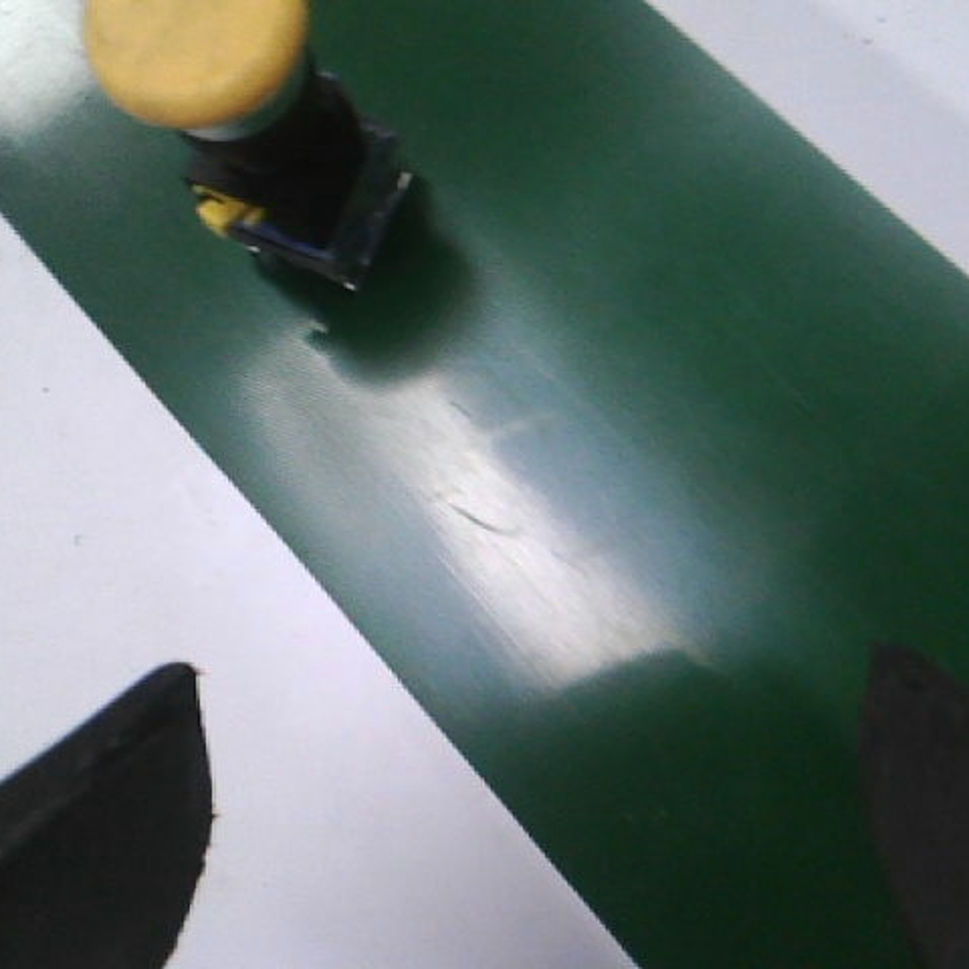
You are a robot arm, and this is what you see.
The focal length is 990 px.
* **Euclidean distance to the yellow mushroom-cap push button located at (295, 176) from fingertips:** 12.5 centimeters
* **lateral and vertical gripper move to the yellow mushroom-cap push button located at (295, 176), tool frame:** left: 4.8 centimeters / up: 5.5 centimeters
